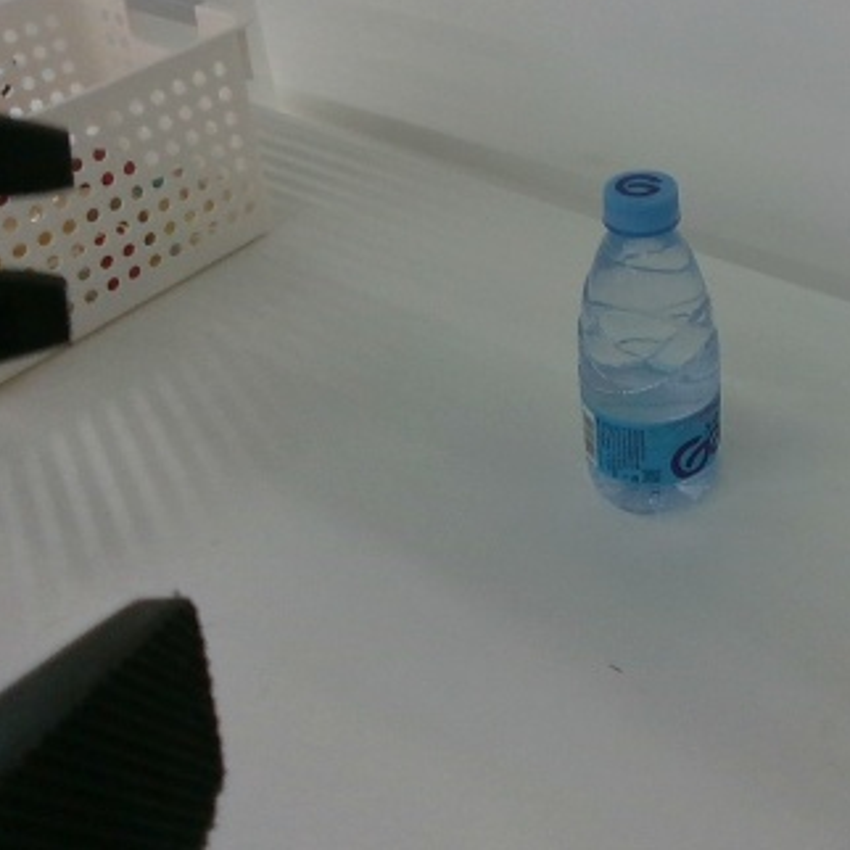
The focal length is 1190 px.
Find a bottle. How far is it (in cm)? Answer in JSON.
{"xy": [645, 320], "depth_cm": 52.0}
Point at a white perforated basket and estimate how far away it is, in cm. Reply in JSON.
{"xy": [164, 149], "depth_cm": 73.1}
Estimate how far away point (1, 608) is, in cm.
53.8
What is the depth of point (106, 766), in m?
0.098
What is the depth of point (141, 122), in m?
0.708
